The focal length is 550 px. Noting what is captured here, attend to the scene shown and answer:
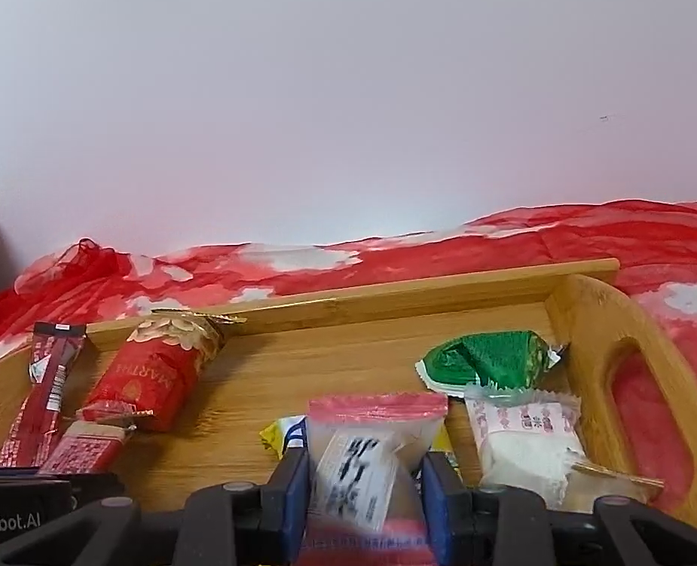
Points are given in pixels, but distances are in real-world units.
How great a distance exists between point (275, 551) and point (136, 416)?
15.7 cm

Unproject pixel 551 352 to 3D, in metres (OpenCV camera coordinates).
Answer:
(0.078, 0.026, 0.205)

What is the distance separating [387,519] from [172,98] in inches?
18.53

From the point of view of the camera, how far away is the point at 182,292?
444 mm

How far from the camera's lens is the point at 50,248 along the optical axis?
60.2 centimetres

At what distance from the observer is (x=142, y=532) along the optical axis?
0.08 meters

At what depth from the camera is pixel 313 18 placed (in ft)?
1.44

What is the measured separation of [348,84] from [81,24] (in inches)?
10.91

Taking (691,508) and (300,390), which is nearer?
(691,508)

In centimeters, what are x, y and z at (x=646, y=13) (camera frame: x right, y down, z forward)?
(24.0, -22.6, 37.8)

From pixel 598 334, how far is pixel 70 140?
536 mm

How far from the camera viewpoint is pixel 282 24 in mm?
446

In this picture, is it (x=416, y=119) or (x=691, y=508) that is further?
(x=416, y=119)

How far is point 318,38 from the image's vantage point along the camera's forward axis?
1.466 ft

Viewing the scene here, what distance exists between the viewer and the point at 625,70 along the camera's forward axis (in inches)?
15.95

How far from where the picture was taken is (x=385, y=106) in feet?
1.53

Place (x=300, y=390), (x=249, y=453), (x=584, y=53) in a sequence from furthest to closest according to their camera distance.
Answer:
(x=584, y=53) → (x=300, y=390) → (x=249, y=453)
